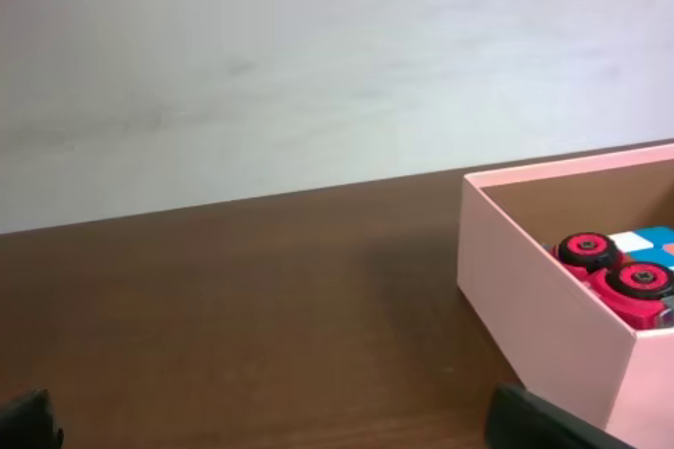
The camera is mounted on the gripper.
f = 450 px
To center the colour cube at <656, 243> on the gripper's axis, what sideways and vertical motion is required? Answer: Right 273 millimeters, down 64 millimeters.
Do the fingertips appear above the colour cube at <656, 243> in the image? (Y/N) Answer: N.
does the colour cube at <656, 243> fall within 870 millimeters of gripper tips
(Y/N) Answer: Y.
